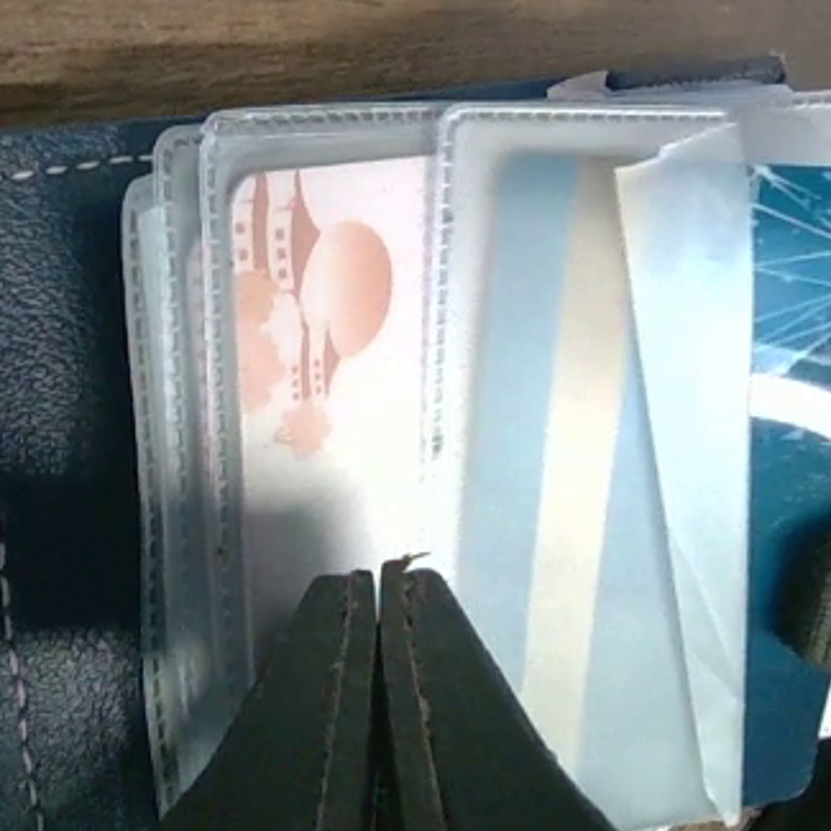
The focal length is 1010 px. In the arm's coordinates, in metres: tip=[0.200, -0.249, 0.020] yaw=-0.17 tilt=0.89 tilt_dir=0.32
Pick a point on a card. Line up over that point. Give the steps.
Card: at (328, 251)
Where the gripper would land: (269, 592)
Error right in the picture ≈ -0.003 m
Error up in the picture ≈ 0.037 m
Picture right, in the arm's axes = (cos(yaw), sin(yaw)) = (cos(-0.17), sin(-0.17)) = (0.986, -0.169)
Picture up, in the arm's axes = (-sin(yaw), cos(yaw)) = (0.169, 0.986)
Move = error right · picture right + error up · picture up = -0.003 · (0.986, -0.169) + 0.037 · (0.169, 0.986) = (0.003, 0.037) m
Target = tip + move = (0.200, -0.249) + (0.003, 0.037) = (0.203, -0.212) m
Length of the move = √(0.003² + 0.037²) = 0.037 m
Already lined up (within 0.02 m)? 0.037 ≥ 0.02, so no
